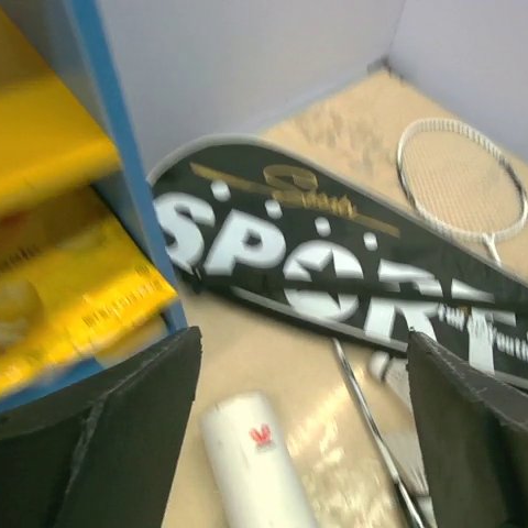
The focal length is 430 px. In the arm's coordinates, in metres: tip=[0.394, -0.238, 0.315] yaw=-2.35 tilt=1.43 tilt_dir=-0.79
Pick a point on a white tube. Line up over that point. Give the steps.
White tube: at (259, 483)
Spot straight below the gripper: (280, 463)
Offset right in the picture ≈ -0.016 m
Offset up in the picture ≈ -0.015 m
Picture right, in the arm's axes = (cos(yaw), sin(yaw)) = (cos(-2.35), sin(-2.35)) = (-0.703, -0.711)
Picture up, in the arm's axes = (-sin(yaw), cos(yaw)) = (0.711, -0.703)
Move = offset right · picture right + offset up · picture up = -0.016 · (-0.703, -0.711) + (-0.015) · (0.711, -0.703) = (0.001, 0.022) m
New position = tip + move = (0.394, -0.238) + (0.001, 0.022) = (0.395, -0.216) m
Length of the move = √(0.001² + 0.022²) = 0.022 m
Lined up before moving (within 0.02 m)? 0.022 ≥ 0.02, so no
